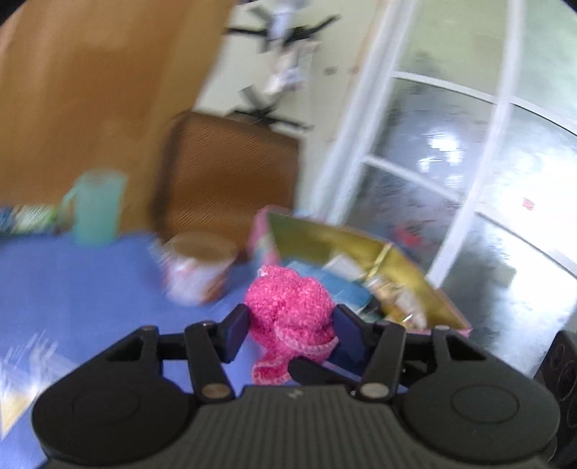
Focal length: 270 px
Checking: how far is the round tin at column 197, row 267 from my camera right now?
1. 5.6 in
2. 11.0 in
2
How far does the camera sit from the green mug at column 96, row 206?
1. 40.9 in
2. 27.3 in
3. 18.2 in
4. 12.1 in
4
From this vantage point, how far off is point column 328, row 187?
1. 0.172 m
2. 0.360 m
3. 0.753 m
3
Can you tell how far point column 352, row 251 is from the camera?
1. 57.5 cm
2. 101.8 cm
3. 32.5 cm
1
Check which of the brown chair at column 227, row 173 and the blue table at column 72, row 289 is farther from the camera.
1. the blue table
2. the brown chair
2
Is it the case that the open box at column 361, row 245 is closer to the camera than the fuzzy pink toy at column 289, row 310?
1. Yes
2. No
2
